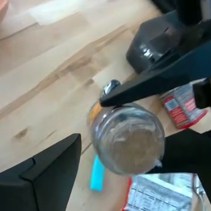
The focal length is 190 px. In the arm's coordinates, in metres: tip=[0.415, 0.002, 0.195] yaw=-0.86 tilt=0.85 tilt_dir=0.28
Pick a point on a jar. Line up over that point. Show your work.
Jar: pixel (127, 139)
Spot straight below the gripper: (136, 140)
Gap right in the picture ≈ -0.014 m
Gap up in the picture ≈ -0.004 m
Picture right, in the arm's axes = (cos(yaw), sin(yaw)) = (cos(-0.86), sin(-0.86)) = (0.652, -0.758)
Picture up, in the arm's axes = (-sin(yaw), cos(yaw)) = (0.758, 0.652)
Move = gap right · picture right + gap up · picture up = -0.014 · (0.652, -0.758) + (-0.004) · (0.758, 0.652) = (-0.012, 0.008) m
Target = tip + move = (0.415, 0.002) + (-0.012, 0.008) = (0.403, 0.010) m
Distance to move = √((-0.012)² + 0.008²) = 0.014 m
Lined up before the move (within 0.02 m)? 0.014 < 0.02, so yes
